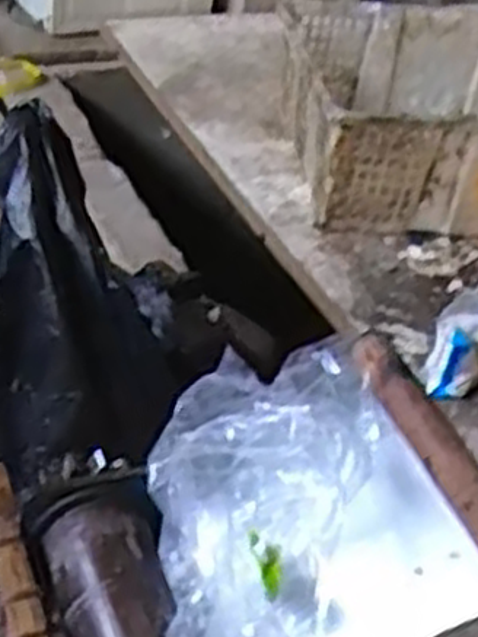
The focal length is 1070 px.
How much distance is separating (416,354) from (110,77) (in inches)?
30.62

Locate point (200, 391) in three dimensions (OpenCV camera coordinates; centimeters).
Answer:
(-2.0, 3.7, 54.9)

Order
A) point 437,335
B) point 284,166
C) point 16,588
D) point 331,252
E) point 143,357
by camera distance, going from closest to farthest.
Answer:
point 16,588 → point 143,357 → point 437,335 → point 331,252 → point 284,166

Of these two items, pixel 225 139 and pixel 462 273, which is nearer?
pixel 462 273

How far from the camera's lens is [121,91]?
1655 millimetres

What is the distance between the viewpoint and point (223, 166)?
1357 millimetres

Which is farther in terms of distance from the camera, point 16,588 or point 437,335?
point 437,335

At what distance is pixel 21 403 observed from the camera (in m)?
0.871

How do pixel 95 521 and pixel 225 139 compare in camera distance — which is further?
pixel 225 139

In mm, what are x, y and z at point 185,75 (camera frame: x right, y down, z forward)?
(-77, -357, 1550)

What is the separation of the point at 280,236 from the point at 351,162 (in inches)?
4.84

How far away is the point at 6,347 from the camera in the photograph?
2.831ft

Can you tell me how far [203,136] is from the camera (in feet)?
4.803

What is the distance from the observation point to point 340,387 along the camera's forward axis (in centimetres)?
55.7

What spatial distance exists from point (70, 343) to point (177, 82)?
775 mm

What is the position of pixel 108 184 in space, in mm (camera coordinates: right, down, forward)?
(-165, -170, 1340)

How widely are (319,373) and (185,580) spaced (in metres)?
0.123

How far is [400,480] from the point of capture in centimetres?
55.7

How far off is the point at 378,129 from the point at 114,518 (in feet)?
2.381

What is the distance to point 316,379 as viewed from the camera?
0.559 metres

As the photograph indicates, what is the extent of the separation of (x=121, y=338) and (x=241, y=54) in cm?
91.1

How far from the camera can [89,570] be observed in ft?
1.742

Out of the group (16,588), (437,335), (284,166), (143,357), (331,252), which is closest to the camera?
(16,588)
